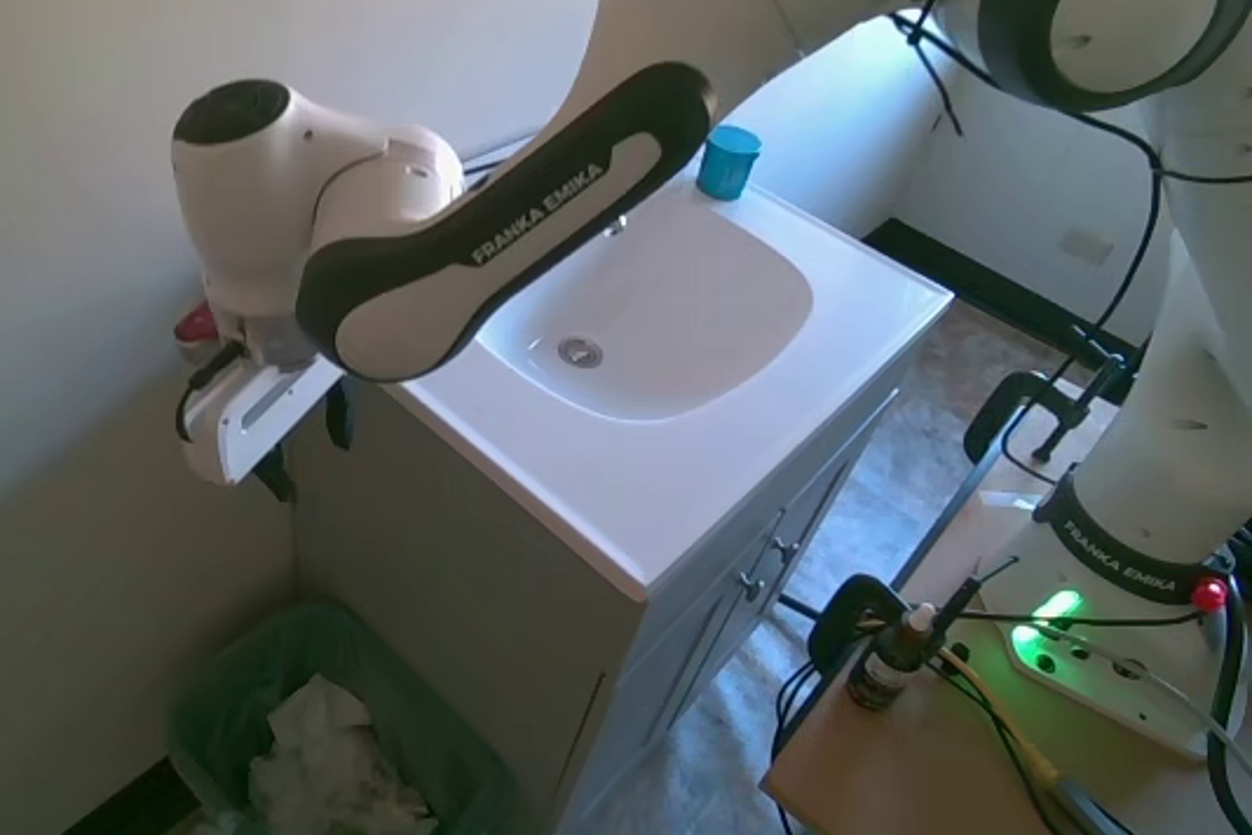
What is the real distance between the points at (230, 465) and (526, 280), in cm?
27.5
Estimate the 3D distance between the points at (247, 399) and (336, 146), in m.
0.193
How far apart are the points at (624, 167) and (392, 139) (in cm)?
16.6
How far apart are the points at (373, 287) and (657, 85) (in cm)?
18.0
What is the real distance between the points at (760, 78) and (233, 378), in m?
0.388
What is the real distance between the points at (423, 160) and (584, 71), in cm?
13.1
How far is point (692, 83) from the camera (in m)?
0.471
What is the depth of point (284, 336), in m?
0.622
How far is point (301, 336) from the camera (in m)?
0.628
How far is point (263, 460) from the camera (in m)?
0.716
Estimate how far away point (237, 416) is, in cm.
63.8
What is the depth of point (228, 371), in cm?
63.3
